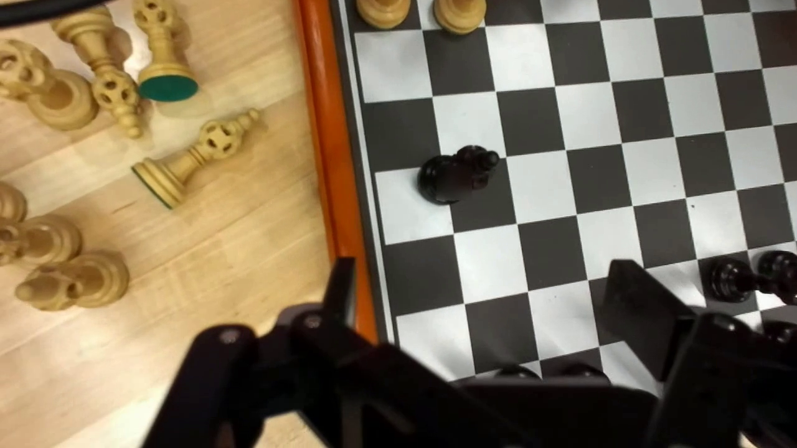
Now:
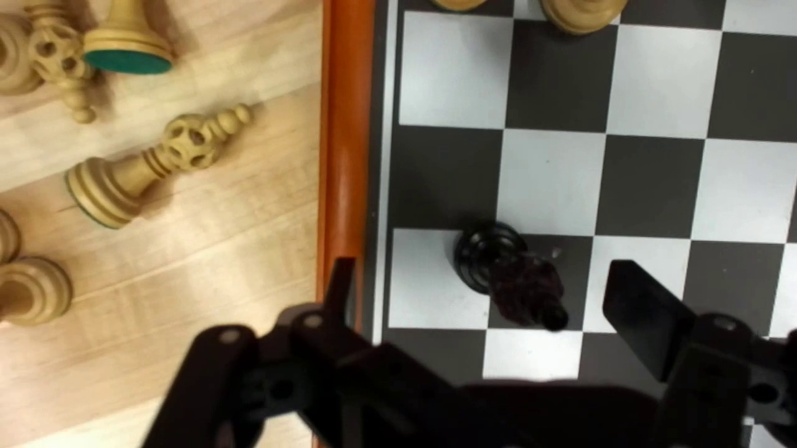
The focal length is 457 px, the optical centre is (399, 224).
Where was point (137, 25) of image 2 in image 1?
[174, 60]
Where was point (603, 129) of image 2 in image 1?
[493, 89]
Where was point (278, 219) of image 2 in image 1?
[286, 192]
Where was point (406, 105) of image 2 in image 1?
[366, 90]
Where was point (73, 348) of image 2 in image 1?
[132, 325]
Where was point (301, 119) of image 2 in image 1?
[292, 118]
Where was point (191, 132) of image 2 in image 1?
[222, 127]
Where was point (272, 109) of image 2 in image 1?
[270, 113]
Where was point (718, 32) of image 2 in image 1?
[542, 24]
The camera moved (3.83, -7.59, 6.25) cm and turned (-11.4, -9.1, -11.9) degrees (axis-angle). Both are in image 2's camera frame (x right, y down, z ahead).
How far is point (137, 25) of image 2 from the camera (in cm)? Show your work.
Match in image 1: (174, 60)
Lens distortion: small
Without the rotation = (174, 60) rotated by (11.4, 9.1, 11.9) degrees = (289, -77)
Parallax in x = 289 - 137 = 152 px
Pixels from centre = 289 - 399 = -110 px
Depth = (focal length × move right - pixels from centre × move ahead) / parallax = (457 × 3.83 - (-110) × 6.25) / 152 = (1750.31 - (-687.5)) / 152 = 2437.81 / 152 = 16.0 cm
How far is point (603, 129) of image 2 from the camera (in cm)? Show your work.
Match in image 1: (493, 89)
Lens distortion: small
Without the rotation = (493, 89) rotated by (11.4, 9.1, 11.9) degrees = (623, 7)
Parallax in y = 7 - 129 = -122 px
Pixels from centre = 7 - 224 = -217 px
Depth = (focal length × move down - pixels from centre × move ahead) / parallax = (457 × (-7.59) - (-217) × 6.25) / (-122) = (-3468.63 - (-1356.25)) / (-122) = -2112.38 / (-122) = 17.3 cm
